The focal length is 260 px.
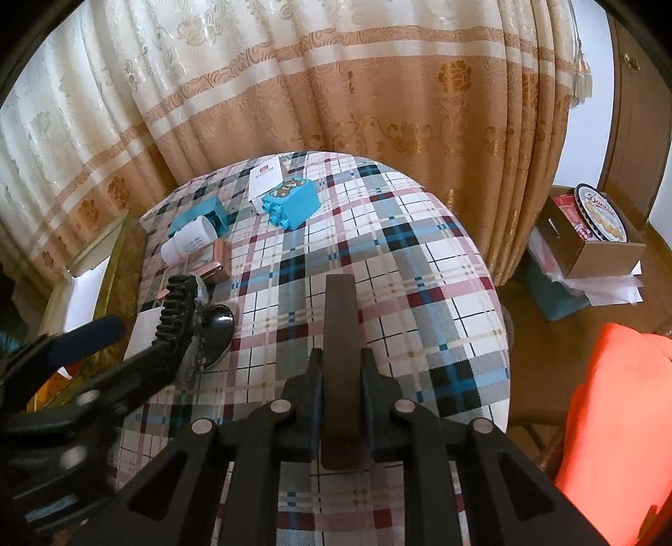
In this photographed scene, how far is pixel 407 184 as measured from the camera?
217 millimetres

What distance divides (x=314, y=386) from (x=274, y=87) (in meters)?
0.409

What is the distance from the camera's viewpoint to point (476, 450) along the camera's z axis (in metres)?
0.055

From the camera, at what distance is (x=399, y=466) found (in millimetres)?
90

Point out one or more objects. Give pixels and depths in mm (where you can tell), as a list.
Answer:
- cardboard box [597,248]
- brown slab [341,336]: 113 mm
- blue block [290,206]: 209 mm

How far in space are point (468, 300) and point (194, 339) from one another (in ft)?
0.534

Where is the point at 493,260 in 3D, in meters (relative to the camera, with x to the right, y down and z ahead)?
(0.442, -0.081, 0.644)

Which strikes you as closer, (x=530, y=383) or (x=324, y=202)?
(x=324, y=202)

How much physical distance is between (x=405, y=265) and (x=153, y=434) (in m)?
0.211

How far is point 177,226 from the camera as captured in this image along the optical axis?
232 mm

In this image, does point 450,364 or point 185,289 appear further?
point 185,289

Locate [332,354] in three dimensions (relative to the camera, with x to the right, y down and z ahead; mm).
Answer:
(-3, 28, 107)

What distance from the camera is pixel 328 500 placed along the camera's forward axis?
8.6 cm

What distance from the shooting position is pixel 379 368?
12.4 centimetres

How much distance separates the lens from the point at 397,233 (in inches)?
7.04

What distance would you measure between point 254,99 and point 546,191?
0.675m

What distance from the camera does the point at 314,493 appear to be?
0.090m
